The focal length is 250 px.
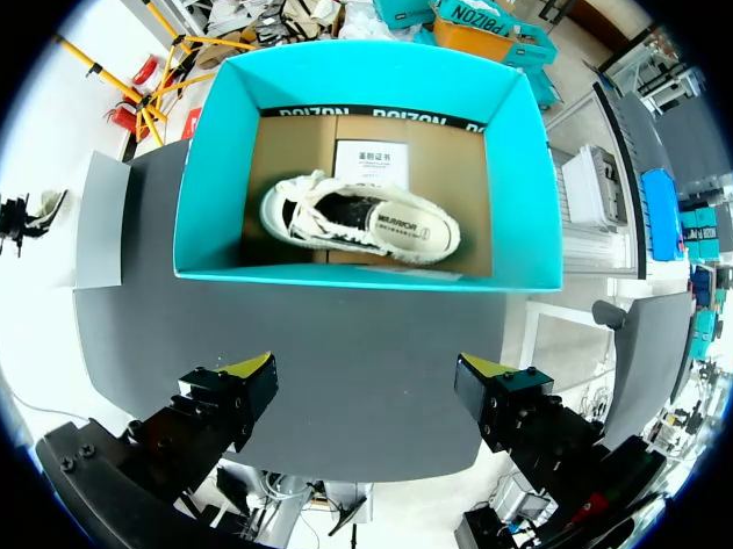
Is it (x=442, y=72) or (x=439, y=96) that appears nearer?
(x=442, y=72)

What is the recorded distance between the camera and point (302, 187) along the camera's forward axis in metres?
0.262

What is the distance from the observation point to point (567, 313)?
81.0 cm

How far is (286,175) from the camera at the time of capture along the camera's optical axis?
1.127ft

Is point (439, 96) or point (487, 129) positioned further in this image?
point (487, 129)

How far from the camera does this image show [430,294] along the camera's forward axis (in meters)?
0.347

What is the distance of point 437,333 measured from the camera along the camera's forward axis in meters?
0.349

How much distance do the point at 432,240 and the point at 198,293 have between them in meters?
0.384

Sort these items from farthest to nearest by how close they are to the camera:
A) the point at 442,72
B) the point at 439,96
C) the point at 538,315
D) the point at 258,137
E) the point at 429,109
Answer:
1. the point at 538,315
2. the point at 258,137
3. the point at 429,109
4. the point at 439,96
5. the point at 442,72

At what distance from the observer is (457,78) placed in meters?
0.233

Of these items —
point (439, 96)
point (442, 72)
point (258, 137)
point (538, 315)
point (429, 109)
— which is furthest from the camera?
point (538, 315)

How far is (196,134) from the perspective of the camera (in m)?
0.192

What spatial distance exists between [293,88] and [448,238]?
0.313m

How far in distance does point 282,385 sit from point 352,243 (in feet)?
0.855

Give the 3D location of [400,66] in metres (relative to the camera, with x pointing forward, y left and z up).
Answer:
(0.228, -0.043, 0.266)

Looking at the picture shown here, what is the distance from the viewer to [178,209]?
190 millimetres

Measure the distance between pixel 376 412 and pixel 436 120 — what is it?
0.481 m

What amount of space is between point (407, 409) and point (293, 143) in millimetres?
467

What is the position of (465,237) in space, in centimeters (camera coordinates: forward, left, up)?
(34.3, -14.7, 5.5)

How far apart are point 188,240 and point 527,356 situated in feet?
4.614

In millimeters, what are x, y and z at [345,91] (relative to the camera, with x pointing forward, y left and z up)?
(281, 31, 265)

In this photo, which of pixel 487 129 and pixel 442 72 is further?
pixel 487 129

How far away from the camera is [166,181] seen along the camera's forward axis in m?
0.346
